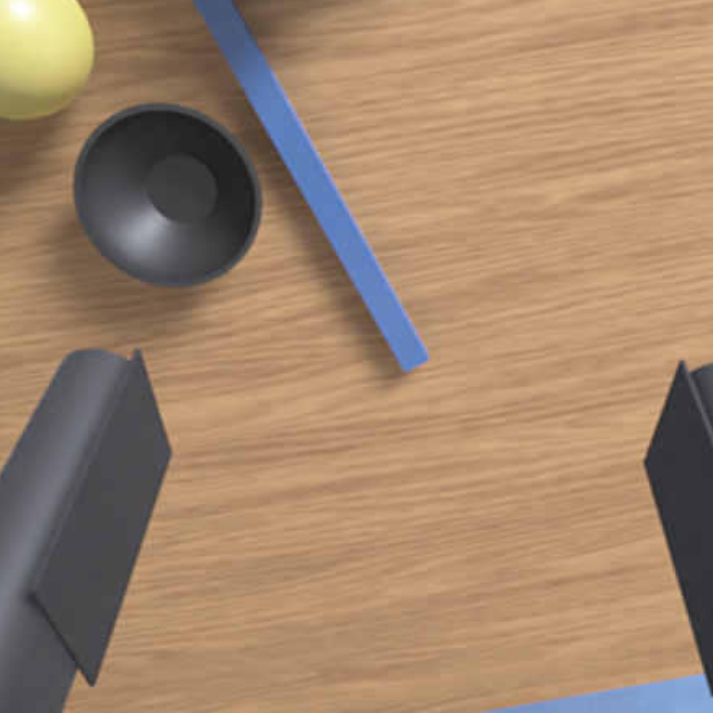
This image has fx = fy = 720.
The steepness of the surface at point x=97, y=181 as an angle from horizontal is 54°.
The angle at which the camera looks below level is 68°.
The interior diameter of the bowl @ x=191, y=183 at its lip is 0.082 m.
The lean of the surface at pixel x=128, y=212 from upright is 47°.
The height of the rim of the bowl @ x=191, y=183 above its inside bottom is 0.027 m.
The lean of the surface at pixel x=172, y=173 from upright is 90°.
